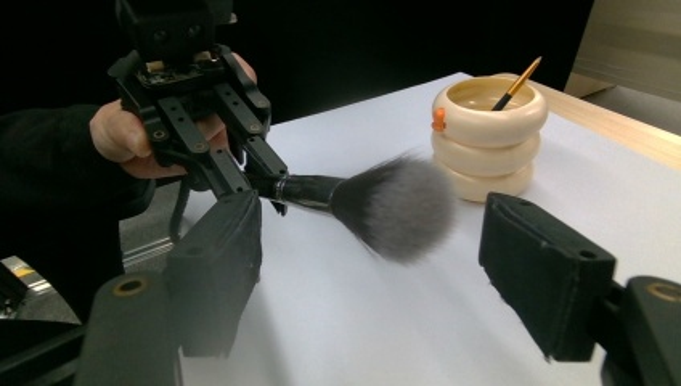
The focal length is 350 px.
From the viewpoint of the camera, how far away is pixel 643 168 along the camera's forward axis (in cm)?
35.7

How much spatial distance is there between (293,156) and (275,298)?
23.0 cm

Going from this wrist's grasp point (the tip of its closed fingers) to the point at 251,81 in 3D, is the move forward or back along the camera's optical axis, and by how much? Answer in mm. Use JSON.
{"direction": "forward", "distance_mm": 106}

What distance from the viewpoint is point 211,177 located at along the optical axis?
0.569ft

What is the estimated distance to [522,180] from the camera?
33.6 centimetres

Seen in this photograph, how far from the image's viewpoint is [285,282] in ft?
1.008

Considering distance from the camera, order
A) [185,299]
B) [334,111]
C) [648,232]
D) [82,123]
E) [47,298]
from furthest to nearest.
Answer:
[47,298]
[334,111]
[648,232]
[82,123]
[185,299]

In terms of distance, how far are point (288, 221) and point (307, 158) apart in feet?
0.409

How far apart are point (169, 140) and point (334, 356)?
180 mm

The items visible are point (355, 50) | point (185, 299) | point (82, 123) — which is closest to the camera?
point (185, 299)

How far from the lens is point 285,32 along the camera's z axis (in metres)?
0.854

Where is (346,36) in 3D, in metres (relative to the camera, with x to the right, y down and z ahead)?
(0.016, -0.408, 0.912)

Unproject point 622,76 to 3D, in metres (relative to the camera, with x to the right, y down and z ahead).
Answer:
(1.083, -0.443, 1.328)

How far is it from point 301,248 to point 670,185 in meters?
0.360

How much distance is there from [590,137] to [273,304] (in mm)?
406

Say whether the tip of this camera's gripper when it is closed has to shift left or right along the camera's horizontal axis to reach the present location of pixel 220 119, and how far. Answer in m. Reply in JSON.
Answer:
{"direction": "left", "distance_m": 0.084}

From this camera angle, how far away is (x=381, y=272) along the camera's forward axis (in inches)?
11.84

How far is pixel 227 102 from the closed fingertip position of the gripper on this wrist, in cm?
13.6

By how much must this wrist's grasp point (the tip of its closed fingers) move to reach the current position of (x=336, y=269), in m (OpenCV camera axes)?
(-0.012, 0.062, 0.197)

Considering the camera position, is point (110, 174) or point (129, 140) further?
point (110, 174)

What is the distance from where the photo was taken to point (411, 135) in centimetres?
47.6

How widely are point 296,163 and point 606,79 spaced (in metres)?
1.509

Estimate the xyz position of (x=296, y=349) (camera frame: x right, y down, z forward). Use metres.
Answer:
(-0.032, 0.116, 0.255)

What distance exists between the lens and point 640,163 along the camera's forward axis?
364 mm

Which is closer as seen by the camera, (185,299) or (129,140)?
(185,299)

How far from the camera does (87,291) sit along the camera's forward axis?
41.5cm

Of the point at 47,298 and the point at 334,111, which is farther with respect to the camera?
the point at 47,298
